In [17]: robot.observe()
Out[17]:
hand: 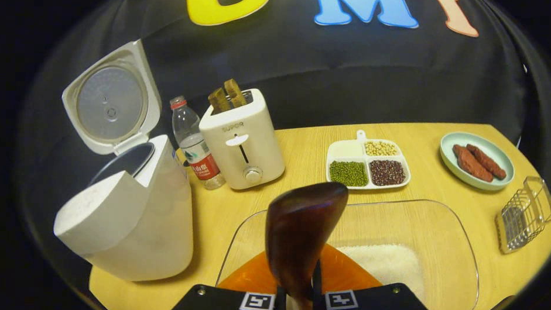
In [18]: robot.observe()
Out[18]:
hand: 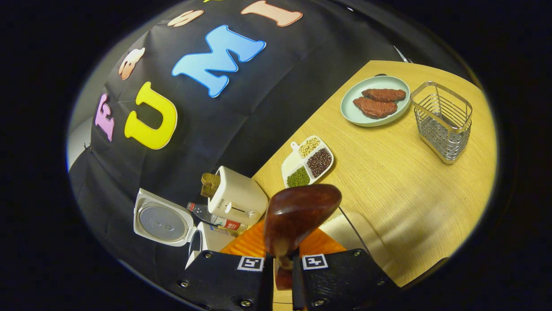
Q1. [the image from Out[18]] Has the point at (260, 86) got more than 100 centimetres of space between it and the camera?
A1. No.

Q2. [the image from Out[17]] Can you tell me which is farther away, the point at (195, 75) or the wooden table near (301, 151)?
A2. The point at (195, 75).

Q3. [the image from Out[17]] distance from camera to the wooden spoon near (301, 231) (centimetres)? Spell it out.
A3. Six centimetres.

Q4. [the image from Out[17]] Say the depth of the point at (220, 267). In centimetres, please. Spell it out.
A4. Twenty-two centimetres.

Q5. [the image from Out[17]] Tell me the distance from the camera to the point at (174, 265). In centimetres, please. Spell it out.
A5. Eighteen centimetres.

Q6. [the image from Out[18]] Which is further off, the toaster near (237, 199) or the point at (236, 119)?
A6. The point at (236, 119).

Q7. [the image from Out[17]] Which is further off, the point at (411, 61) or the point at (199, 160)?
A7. The point at (411, 61).

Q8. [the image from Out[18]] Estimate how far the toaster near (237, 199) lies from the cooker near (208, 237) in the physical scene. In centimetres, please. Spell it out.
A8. Fifteen centimetres.

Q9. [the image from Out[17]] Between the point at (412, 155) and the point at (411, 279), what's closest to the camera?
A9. The point at (411, 279).

